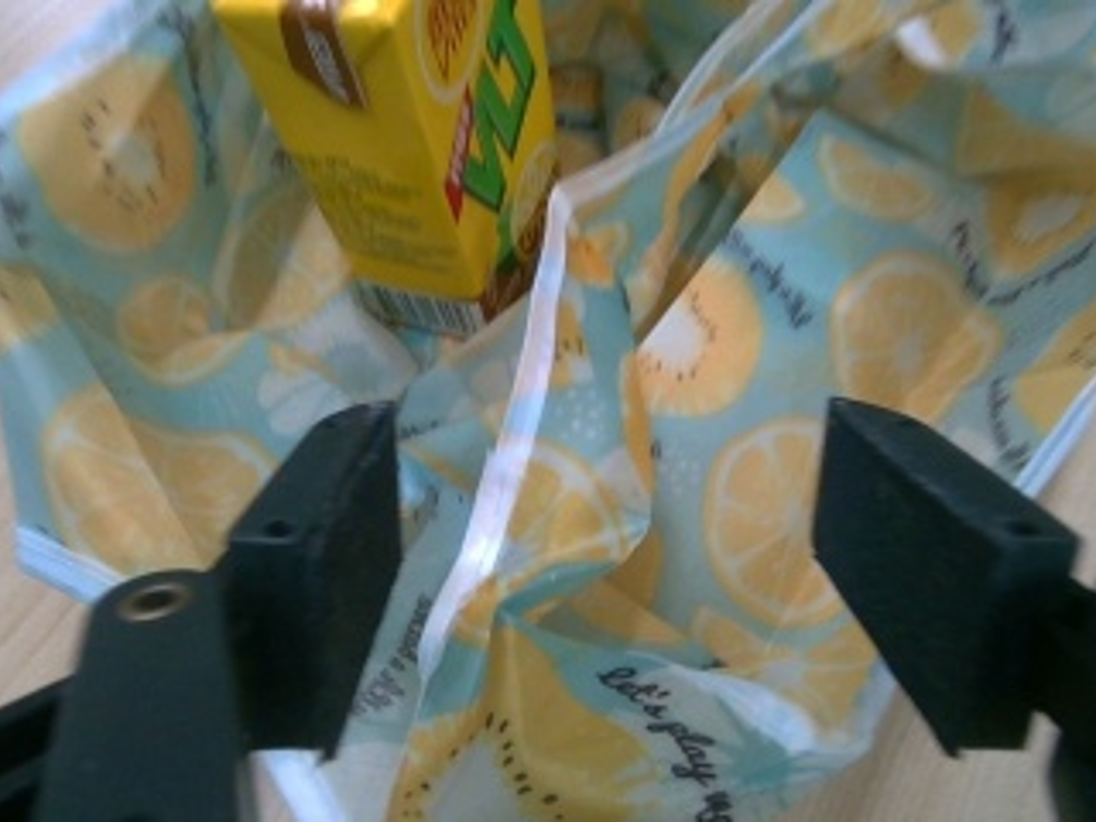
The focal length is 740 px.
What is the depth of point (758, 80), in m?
0.196
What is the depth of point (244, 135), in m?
0.223
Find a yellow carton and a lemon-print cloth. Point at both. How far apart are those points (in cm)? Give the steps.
Yellow carton: pixel (402, 87), depth ≈ 14.2 cm
Lemon-print cloth: pixel (847, 227), depth ≈ 19.1 cm
Difference across the image ≈ 10.8 cm
Depth difference = 19.1 - 14.2 = 4.9 cm
Distance = √(difference across the image² + depth difference²) = √(10.8² + 4.9²) = 11.9 cm
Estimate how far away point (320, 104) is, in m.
0.153
